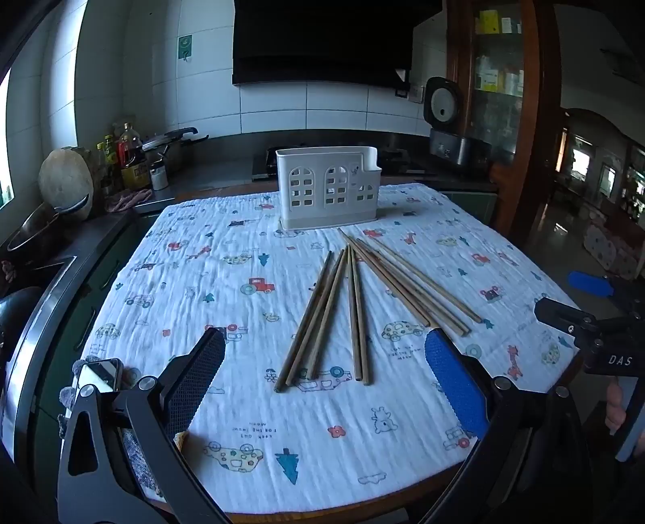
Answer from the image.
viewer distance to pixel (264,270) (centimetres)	35.2
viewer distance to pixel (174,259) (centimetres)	37.6
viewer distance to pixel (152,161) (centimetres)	73.1
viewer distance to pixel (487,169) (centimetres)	100.8
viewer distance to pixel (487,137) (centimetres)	102.8
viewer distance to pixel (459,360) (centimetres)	7.8
